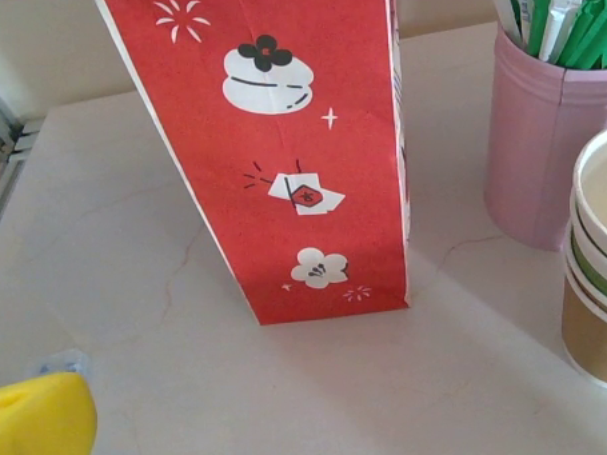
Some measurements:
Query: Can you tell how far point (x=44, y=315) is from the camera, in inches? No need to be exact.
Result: The camera is separated from point (x=44, y=315) by 17 inches.
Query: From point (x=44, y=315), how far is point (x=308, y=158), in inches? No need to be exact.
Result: The vector from point (x=44, y=315) to point (x=308, y=158) has a length of 11 inches.
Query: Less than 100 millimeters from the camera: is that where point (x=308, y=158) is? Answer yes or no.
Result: No.
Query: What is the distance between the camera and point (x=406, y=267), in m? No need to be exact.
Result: Seen from the camera, point (x=406, y=267) lies at a depth of 0.33 meters.
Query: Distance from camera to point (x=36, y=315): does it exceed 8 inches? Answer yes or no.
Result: Yes.
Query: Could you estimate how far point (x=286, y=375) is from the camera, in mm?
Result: Point (x=286, y=375) sits 356 millimeters from the camera.
